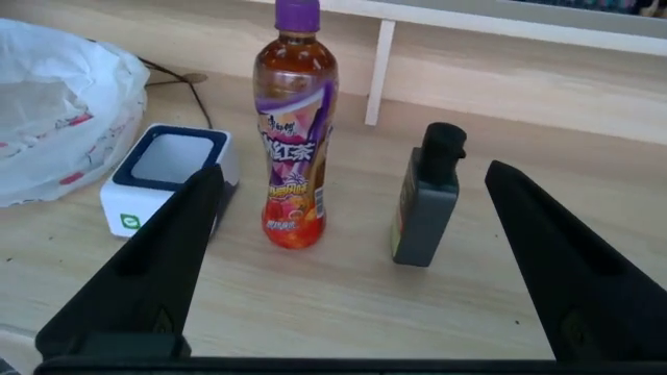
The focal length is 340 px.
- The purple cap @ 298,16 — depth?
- Looks like 21.1 cm.
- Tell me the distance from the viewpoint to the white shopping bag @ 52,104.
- I'd estimate 49.3 cm.
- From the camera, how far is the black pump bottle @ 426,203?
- I'd say 27.3 cm.
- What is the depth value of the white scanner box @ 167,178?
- The depth is 31.0 cm.
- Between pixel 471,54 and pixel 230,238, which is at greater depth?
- That would be pixel 471,54.
